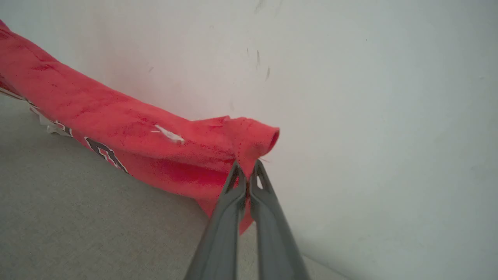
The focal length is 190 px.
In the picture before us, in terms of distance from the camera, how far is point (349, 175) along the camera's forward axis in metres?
0.26

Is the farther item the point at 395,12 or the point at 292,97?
the point at 292,97

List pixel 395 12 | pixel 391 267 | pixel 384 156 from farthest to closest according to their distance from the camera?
pixel 391 267
pixel 384 156
pixel 395 12

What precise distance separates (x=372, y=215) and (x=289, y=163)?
14.8cm

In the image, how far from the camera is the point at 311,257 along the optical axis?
1.231 feet

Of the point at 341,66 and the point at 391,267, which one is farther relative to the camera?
the point at 391,267

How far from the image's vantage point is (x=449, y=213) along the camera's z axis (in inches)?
9.43

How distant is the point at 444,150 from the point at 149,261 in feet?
1.18

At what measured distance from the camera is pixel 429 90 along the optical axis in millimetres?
191

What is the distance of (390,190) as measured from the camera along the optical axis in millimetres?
253

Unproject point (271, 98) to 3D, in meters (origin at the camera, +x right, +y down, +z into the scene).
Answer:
(0.033, -0.057, 0.270)

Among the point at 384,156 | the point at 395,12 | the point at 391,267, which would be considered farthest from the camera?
the point at 391,267

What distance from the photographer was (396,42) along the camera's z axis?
0.19 meters

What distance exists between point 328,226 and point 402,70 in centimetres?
25.7

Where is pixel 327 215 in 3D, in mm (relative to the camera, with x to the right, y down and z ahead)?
(129, 125, 310)

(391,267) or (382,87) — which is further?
(391,267)

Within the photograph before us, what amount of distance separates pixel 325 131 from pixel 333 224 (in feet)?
0.57

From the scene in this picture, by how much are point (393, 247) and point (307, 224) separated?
136 mm

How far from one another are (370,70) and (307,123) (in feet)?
0.30

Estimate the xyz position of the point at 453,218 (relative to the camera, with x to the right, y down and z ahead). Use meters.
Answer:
(0.274, 0.106, 0.241)

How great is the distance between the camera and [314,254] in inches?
14.50

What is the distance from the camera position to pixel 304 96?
0.803 feet

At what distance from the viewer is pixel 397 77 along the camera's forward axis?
0.20m
